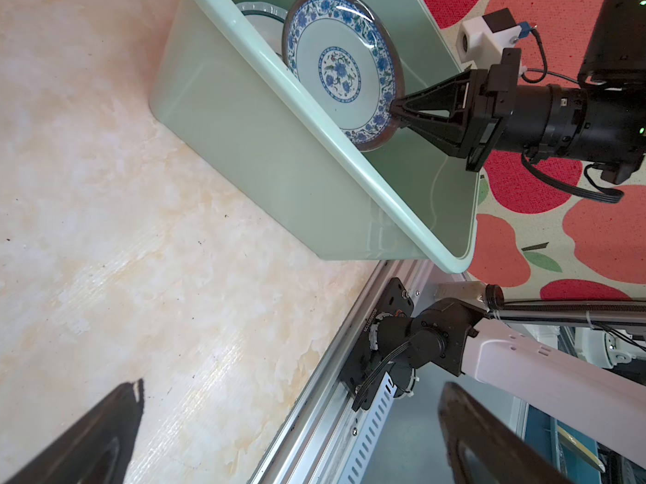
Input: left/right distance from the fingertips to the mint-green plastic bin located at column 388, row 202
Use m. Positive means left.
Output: -0.081
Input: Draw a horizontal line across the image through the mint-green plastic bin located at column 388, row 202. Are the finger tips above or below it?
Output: below
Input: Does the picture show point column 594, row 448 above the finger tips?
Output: no
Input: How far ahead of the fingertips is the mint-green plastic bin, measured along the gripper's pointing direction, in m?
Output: 0.170
